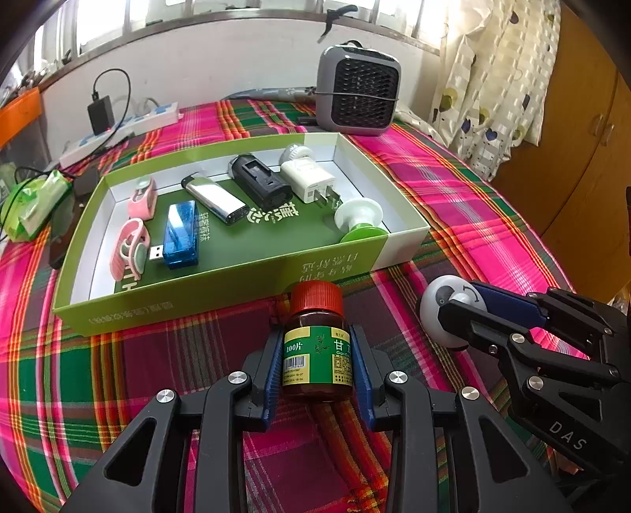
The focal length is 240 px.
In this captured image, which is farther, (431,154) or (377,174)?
(431,154)

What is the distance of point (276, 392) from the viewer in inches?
3.33

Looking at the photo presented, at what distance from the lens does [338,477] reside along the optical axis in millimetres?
84

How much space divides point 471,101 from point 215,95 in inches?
23.18

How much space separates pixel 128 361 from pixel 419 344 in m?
0.173

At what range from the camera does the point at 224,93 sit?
0.394m

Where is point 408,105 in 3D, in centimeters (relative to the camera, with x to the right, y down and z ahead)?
(26.8, -46.7, 54.4)

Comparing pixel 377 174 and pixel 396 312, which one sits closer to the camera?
pixel 396 312

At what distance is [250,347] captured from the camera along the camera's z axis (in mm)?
121

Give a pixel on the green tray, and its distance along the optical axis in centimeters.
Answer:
(221, 290), 11.6 centimeters

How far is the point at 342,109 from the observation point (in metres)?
0.263

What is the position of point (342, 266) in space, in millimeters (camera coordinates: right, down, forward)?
(16, -1, 140)

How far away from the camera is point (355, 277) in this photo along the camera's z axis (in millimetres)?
156

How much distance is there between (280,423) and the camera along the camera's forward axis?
3.90 inches

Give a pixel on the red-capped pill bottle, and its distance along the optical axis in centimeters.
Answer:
[316,347], 9.5 centimeters

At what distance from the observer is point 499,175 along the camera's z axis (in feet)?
2.301

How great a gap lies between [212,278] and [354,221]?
94mm

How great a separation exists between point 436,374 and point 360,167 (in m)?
0.175

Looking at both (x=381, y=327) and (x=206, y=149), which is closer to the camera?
(x=381, y=327)
